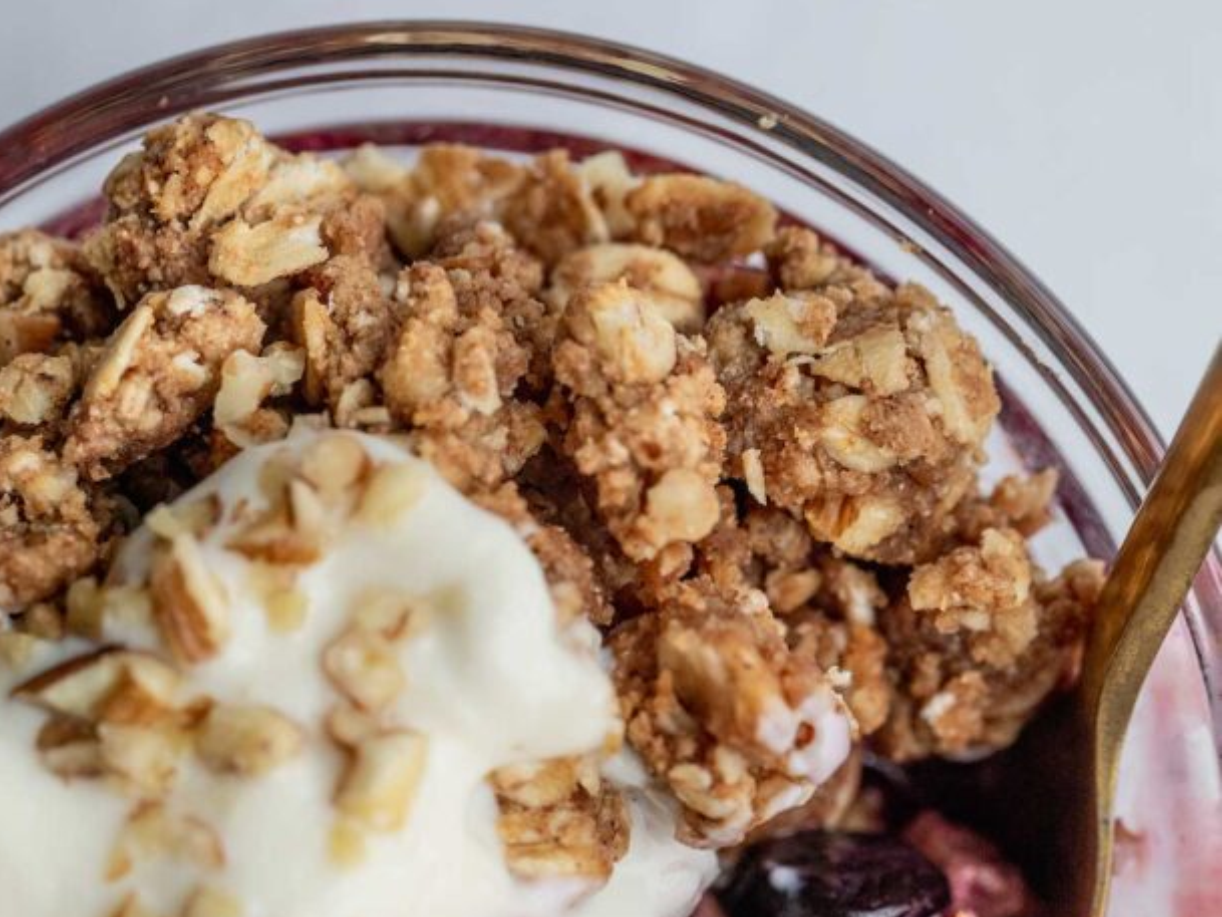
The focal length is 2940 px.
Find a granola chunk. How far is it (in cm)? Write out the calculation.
Pixel: (853, 404)
Endpoints: (775, 247), (940, 542)
Size in the image = √((940 − 775)² + (542 − 247)²) = 338 px
Physical size ≈ 2.3 cm
Distance = focal length × physical size ÷ size in the image = 2940 × 2.3 ÷ 338 = 20.0 cm
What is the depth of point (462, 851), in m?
0.191
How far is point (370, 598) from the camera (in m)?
0.187
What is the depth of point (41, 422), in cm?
19.7
